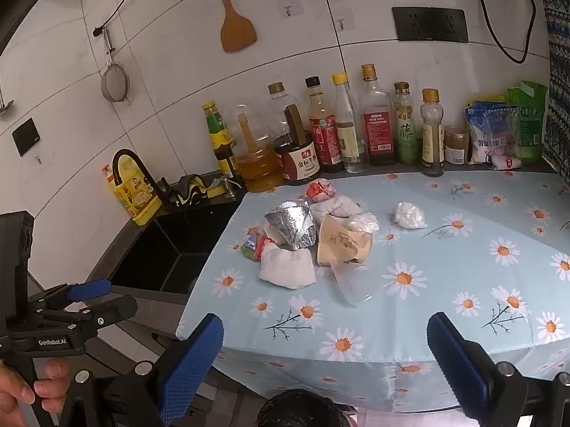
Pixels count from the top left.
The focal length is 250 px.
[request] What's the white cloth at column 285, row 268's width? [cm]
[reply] The true width of the white cloth at column 285, row 268 is 5.7 cm.
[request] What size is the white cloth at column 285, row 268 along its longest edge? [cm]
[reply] The longest side of the white cloth at column 285, row 268 is approximately 8.7 cm.
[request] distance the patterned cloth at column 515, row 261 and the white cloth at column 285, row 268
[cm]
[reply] The distance separating the patterned cloth at column 515, row 261 and the white cloth at column 285, row 268 is roughly 37.2 cm.
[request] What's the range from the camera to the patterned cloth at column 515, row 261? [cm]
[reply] The distance between the lens and the patterned cloth at column 515, row 261 is 31.9 cm.
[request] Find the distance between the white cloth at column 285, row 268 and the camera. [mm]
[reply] Relative to the camera, the white cloth at column 285, row 268 sits at a depth of 375 mm.
